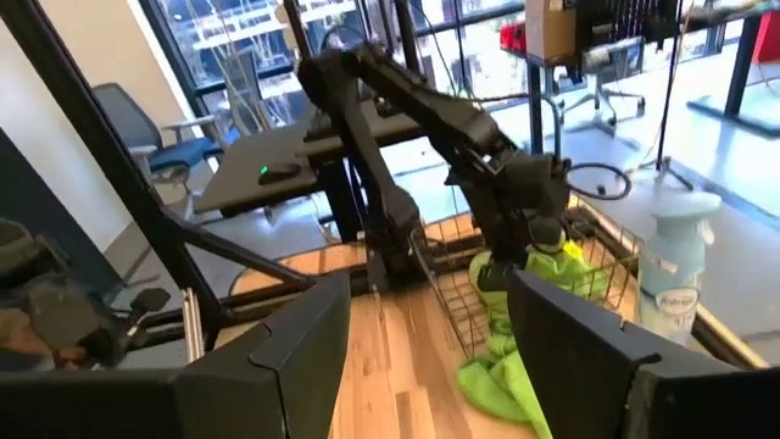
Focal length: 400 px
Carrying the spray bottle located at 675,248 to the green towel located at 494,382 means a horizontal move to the left in the frame.
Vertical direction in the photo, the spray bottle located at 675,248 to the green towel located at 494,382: down.
